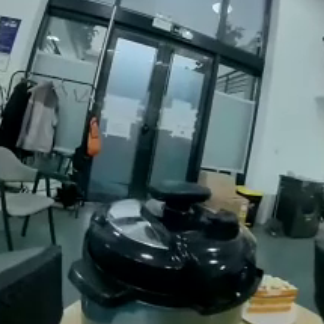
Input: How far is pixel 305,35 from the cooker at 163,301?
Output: 15.7 ft
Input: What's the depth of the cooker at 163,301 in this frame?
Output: 0.7 ft
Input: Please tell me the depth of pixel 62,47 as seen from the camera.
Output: 9.1 ft
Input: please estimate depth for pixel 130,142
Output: 10.5 ft
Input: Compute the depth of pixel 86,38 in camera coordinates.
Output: 9.3 ft
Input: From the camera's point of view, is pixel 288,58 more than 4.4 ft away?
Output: yep
